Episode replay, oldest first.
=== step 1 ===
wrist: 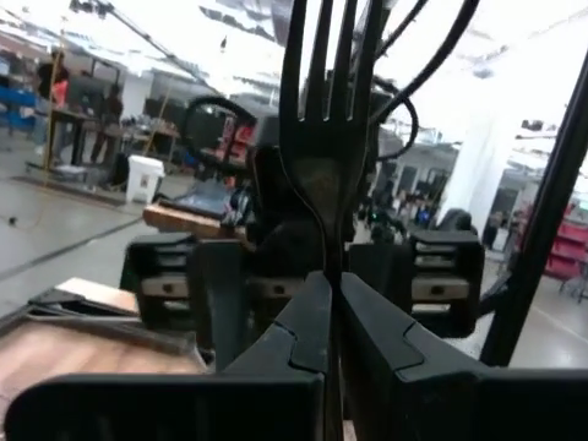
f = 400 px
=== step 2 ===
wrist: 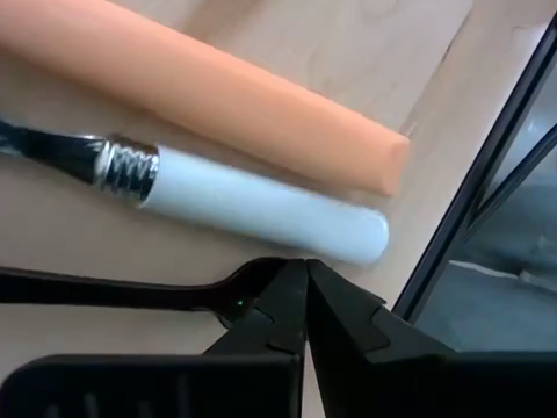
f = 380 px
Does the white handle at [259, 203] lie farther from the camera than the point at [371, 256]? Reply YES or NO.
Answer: NO
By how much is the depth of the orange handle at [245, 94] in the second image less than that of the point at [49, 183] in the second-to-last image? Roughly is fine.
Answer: 16 feet
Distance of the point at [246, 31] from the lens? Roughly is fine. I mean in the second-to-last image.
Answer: about 17 feet
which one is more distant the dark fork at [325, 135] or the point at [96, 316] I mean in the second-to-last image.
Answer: the point at [96, 316]
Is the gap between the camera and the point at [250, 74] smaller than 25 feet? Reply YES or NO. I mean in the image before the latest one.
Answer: YES
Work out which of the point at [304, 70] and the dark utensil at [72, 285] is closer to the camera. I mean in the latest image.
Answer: the dark utensil at [72, 285]
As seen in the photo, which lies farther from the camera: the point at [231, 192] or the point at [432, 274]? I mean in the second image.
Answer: the point at [432, 274]
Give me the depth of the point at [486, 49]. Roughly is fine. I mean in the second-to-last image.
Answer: about 14 feet
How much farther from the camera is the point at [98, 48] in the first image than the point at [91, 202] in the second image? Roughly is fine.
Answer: 16 feet
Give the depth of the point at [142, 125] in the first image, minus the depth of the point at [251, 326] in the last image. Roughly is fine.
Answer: 17 feet
